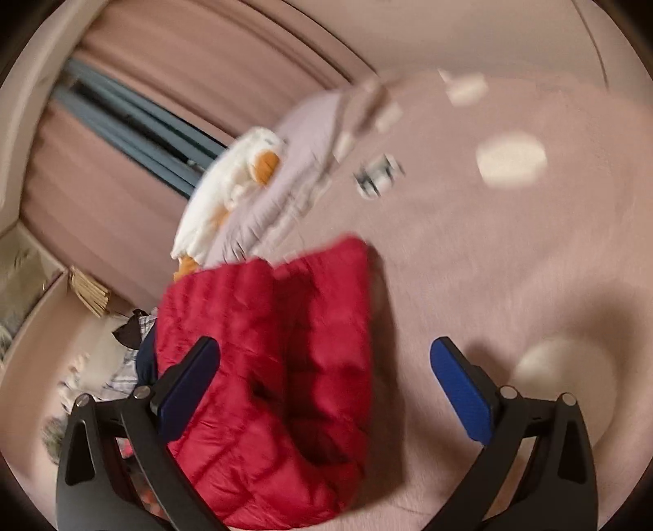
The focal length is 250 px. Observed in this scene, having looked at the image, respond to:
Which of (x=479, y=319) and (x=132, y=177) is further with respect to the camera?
(x=132, y=177)

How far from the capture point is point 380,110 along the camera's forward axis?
45.0 centimetres

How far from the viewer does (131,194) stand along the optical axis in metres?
1.163

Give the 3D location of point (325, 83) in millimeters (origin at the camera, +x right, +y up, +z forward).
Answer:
(-9, 1001, 1095)

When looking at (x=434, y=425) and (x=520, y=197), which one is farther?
(x=520, y=197)

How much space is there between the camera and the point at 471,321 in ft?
0.440

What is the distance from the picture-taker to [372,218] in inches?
11.02

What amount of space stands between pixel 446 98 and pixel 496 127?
14.3 centimetres

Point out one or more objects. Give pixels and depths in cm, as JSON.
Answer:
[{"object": "bare bedspread", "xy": [510, 266], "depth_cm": 12.7}]

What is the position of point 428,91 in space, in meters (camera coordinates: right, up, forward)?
(0.177, 0.309, 0.333)

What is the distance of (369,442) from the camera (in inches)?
5.45

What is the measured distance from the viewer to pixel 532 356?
0.302 feet

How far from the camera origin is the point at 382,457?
12.5 centimetres

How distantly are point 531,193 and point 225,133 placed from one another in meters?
1.377

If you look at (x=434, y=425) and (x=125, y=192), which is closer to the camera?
(x=434, y=425)

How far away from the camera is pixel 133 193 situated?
116.6cm

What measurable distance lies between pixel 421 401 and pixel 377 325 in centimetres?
7.6

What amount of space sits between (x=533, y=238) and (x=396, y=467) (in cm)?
16.7
